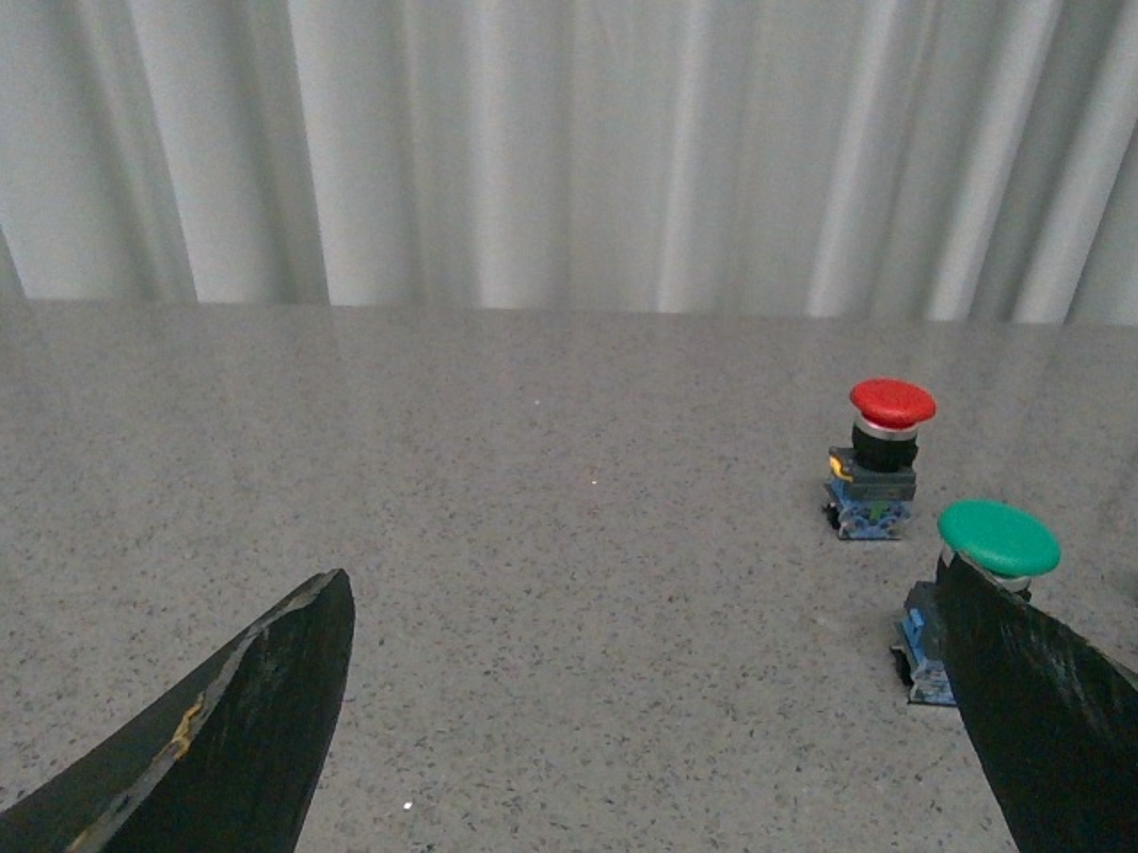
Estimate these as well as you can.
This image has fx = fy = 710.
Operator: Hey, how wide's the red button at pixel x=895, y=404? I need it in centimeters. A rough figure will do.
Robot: 4 cm
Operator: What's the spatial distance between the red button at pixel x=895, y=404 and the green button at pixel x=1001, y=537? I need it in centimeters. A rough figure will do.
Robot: 10 cm
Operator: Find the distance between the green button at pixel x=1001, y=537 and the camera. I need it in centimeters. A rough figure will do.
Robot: 25 cm
